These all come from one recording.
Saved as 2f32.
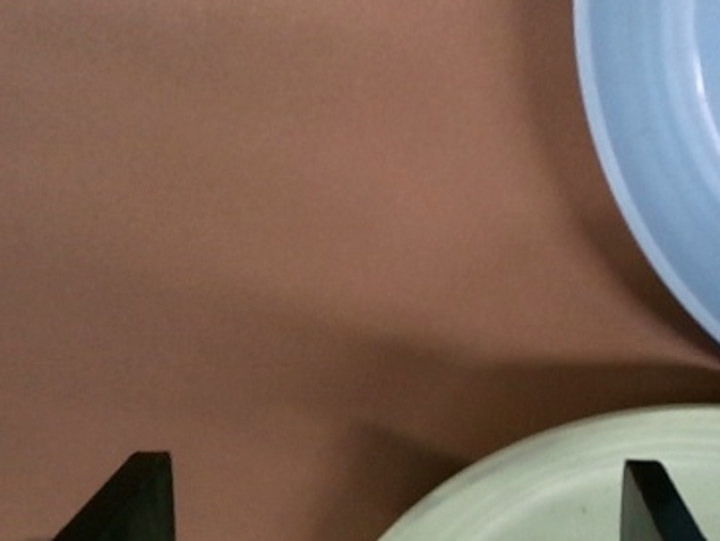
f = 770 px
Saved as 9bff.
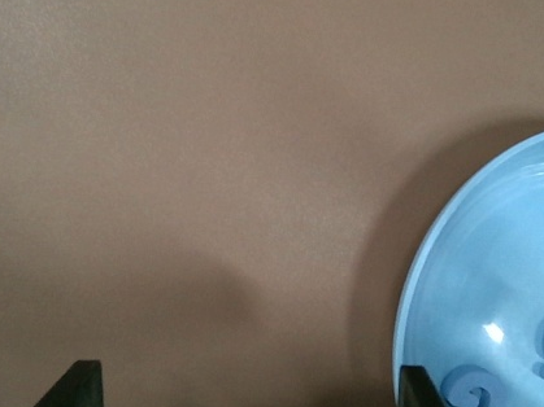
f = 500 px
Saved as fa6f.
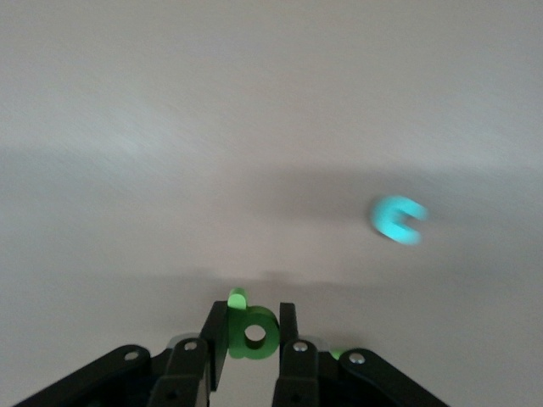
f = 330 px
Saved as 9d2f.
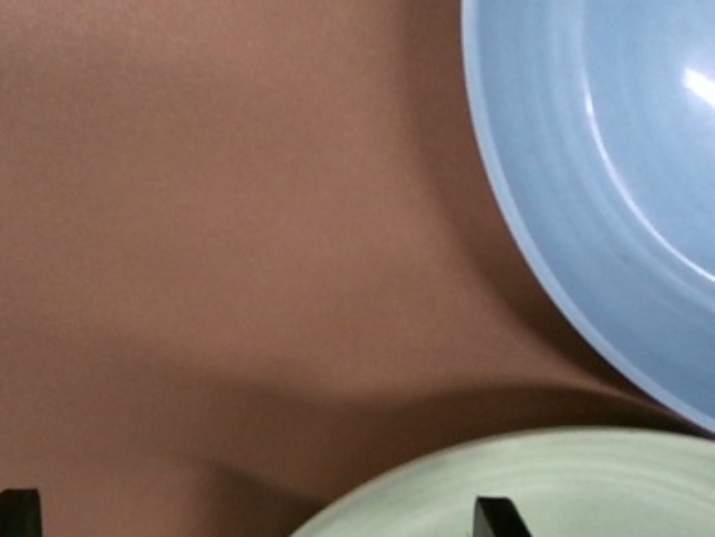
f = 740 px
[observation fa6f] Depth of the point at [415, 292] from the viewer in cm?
About 19.8 cm
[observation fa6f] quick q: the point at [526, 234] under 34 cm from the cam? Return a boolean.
True
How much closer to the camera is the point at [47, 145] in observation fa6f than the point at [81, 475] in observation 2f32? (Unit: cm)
3.3 cm
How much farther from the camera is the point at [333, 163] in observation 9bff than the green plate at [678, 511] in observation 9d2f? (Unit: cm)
3.2 cm
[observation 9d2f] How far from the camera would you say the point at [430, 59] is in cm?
About 17.2 cm
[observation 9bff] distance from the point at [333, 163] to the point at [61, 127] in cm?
About 11.0 cm
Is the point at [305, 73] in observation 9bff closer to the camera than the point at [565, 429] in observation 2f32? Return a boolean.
False
